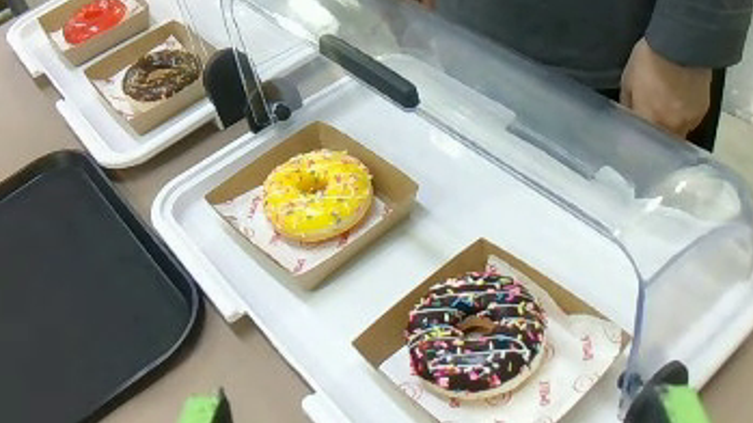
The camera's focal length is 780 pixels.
(1) How broad is the yellow donut located at (316,193)?
a) 6 cm
b) 4 cm
c) 2 cm
d) 9 cm
Solution: d)
(2) Say the depth of the black tray located at (37,307).
a) 36 cm
b) 63 cm
Solution: b)
